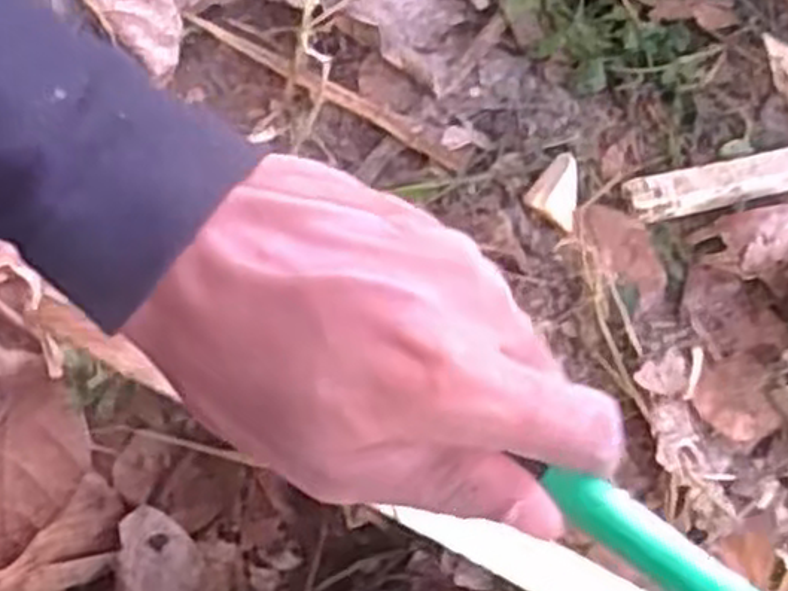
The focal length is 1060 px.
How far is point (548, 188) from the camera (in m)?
0.509
